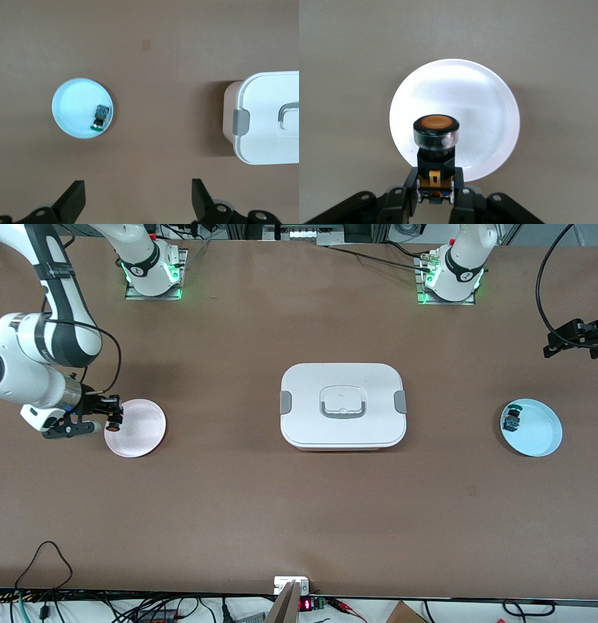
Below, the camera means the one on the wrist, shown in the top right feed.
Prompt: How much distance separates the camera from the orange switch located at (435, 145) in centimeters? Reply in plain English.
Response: Somewhere near 13 cm.

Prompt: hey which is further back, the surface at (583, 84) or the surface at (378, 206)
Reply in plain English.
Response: The surface at (583, 84), by depth.

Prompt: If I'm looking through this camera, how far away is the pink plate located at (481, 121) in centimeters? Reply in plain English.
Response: The depth is 27 cm.

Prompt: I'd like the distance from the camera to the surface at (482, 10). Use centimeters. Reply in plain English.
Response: Looks like 23 cm.

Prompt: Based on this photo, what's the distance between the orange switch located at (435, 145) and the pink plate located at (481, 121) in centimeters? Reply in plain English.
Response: approx 15 cm

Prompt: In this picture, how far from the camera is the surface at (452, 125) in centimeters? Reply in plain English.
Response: Depth: 14 cm.

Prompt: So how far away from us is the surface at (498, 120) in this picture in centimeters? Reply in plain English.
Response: I'd estimate 26 cm.

